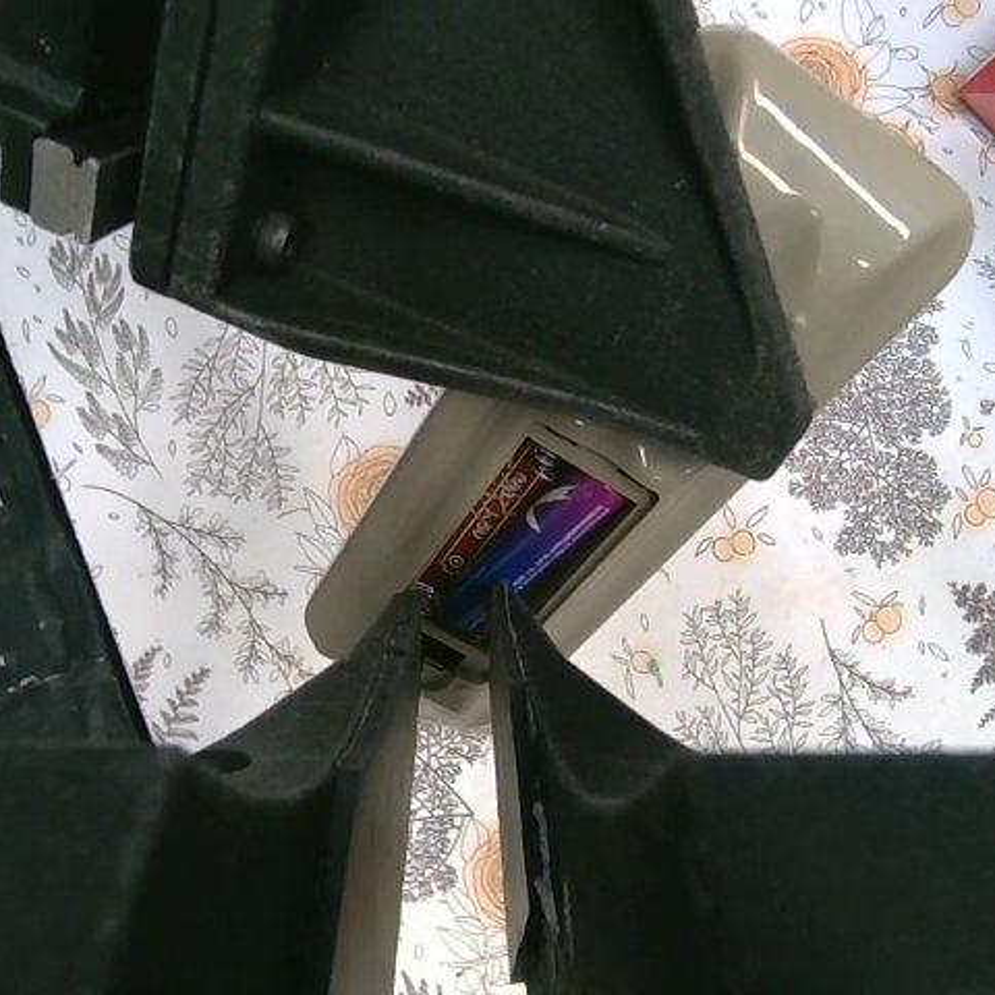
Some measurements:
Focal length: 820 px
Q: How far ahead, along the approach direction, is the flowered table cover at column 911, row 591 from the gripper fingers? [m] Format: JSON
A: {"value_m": 0.090}
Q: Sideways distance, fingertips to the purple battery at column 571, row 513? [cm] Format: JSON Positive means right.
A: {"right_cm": 1.9}
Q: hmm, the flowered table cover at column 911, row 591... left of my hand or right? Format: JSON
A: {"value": "right"}
